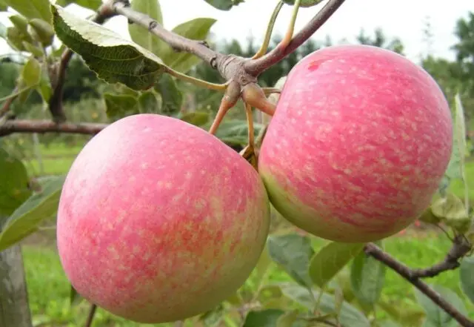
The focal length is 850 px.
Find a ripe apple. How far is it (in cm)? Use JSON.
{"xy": [159, 219], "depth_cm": 29.0}
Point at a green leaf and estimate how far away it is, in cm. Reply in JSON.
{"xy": [107, 52], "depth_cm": 31.1}
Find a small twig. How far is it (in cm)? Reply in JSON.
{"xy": [448, 259], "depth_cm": 40.5}
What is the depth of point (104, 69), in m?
0.32
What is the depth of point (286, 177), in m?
0.31
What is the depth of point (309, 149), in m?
0.30
